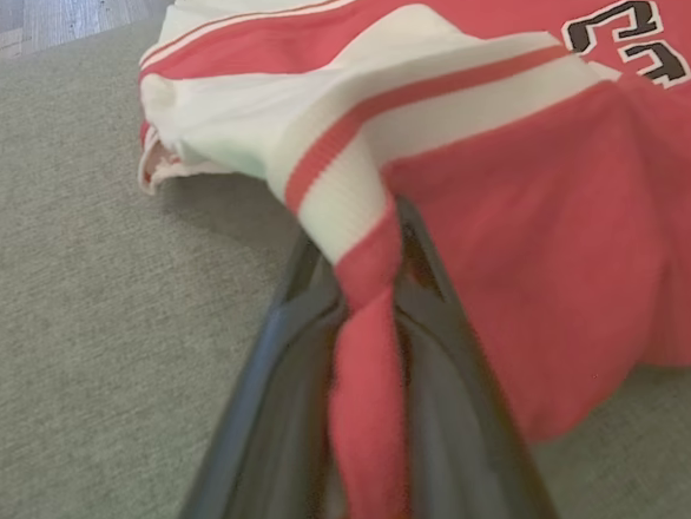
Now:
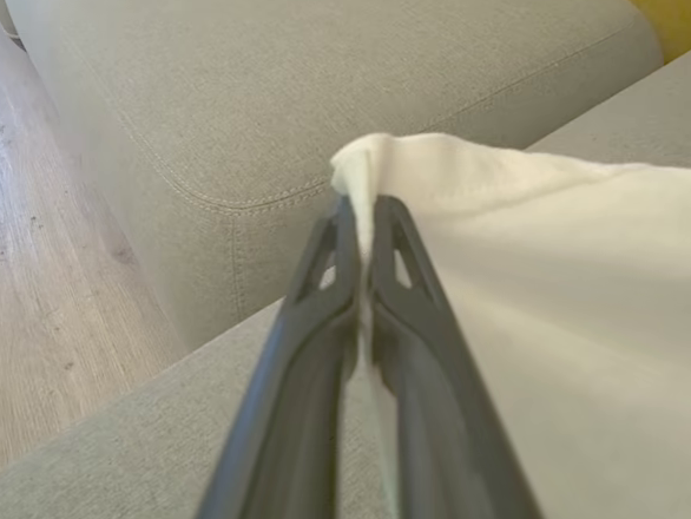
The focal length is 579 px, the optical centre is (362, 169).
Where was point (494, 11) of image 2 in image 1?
out of view
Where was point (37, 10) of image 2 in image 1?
out of view
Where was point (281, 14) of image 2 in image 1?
out of view
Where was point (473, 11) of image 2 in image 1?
out of view
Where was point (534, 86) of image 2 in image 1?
out of view
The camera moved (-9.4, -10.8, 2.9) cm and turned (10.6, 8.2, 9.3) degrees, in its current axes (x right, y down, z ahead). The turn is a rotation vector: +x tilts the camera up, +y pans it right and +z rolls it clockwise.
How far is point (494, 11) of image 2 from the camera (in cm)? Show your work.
In image 1: out of view, so can't triangulate
Depth by eye ≈ 59.0 cm
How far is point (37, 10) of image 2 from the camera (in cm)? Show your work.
In image 1: out of view, so can't triangulate
Depth by eye ≈ 86.2 cm
